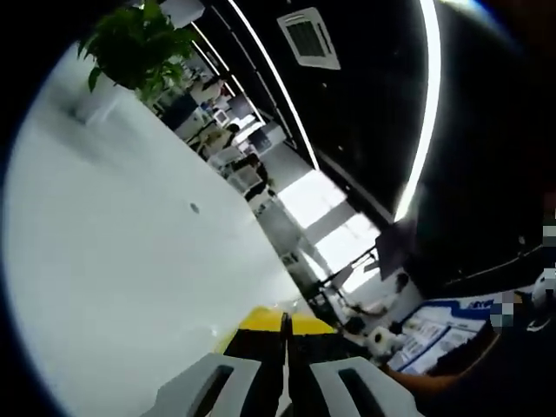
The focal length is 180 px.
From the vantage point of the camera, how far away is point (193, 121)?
7.600 feet

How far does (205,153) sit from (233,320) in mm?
2635

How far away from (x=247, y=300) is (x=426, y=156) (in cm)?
213.7

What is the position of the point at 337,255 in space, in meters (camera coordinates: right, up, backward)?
(1.372, -0.781, -4.908)

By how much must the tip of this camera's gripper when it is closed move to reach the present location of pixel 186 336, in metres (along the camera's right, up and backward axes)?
(-0.153, -0.117, -0.090)

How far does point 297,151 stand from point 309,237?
3332mm

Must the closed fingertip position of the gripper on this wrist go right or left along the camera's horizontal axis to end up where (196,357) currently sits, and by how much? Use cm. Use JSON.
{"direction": "left", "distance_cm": 13.4}

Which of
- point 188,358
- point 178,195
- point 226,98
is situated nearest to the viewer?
point 188,358

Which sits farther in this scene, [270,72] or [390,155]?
[270,72]

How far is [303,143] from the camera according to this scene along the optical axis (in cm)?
582.9

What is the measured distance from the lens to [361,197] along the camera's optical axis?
445.9cm

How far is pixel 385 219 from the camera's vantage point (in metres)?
3.991

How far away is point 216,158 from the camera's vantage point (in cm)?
240.3

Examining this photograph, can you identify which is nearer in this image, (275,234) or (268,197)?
(275,234)

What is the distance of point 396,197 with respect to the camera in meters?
3.388

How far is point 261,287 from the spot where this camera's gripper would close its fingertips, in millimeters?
514

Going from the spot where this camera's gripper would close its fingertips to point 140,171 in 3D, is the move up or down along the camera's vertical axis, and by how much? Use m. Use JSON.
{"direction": "up", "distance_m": 0.193}

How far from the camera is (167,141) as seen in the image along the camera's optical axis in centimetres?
60.6

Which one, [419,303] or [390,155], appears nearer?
[390,155]

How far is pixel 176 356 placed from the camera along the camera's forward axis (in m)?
0.172

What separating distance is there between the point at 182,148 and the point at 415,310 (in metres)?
5.018

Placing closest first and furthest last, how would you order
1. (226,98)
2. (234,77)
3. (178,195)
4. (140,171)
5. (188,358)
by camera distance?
(188,358) → (140,171) → (178,195) → (234,77) → (226,98)

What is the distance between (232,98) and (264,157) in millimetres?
4346

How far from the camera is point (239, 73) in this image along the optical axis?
459.6cm

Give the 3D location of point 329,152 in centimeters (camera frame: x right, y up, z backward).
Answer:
(115.2, 205.2, -466.2)

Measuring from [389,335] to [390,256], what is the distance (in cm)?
94.7

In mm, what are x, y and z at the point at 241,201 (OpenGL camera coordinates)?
(-319, 181, -1231)
